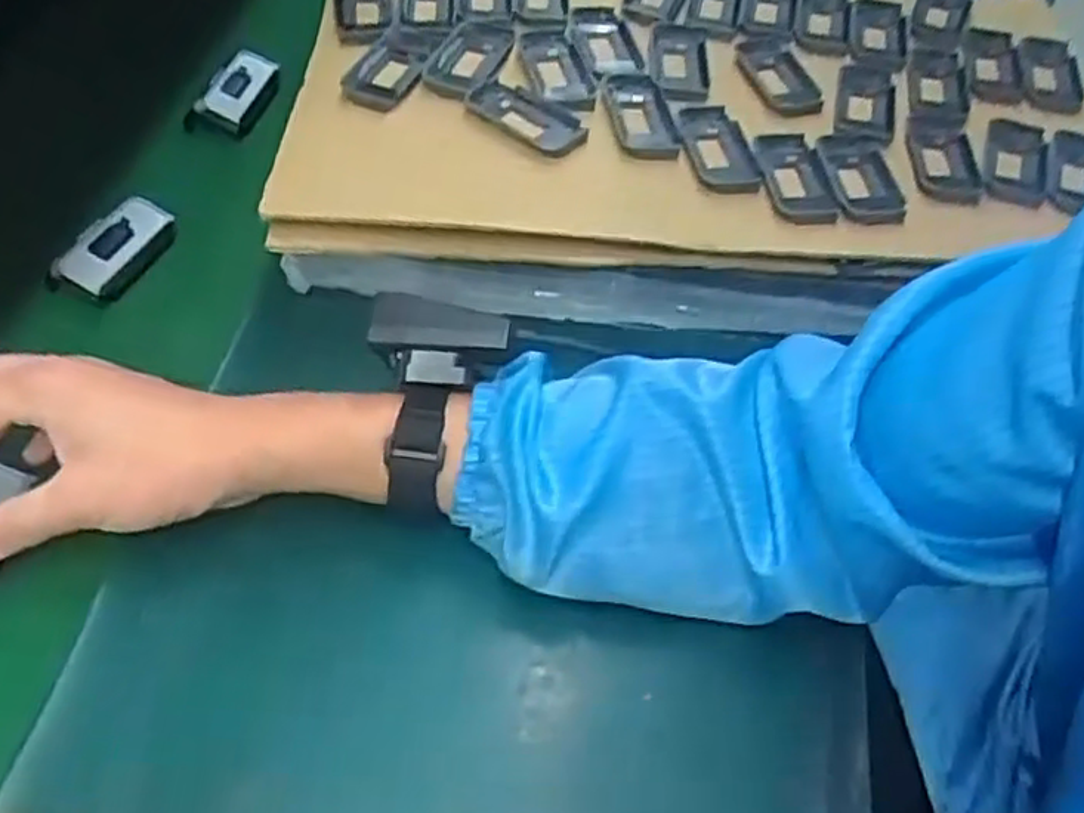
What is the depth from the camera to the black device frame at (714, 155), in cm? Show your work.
Edge pixels: (697, 107), (736, 192)
Actual size across the view ≈ 5.6 cm
Apparent size = √((736 - 697)² + (192 - 107)²) = 94 px
Focal length ≈ 960 px
Distance = focal length × actual size / apparent size = 960 × 5.6 / 94 = 57.2 cm
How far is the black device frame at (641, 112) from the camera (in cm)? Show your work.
Edge pixels: (625, 75), (654, 159)
Actual size across the view ≈ 5.5 cm
Apparent size = √((654 - 625)² + (159 - 75)²) = 89 px
Distance = focal length × actual size / apparent size = 960 × 5.5 / 89 = 59.3 cm
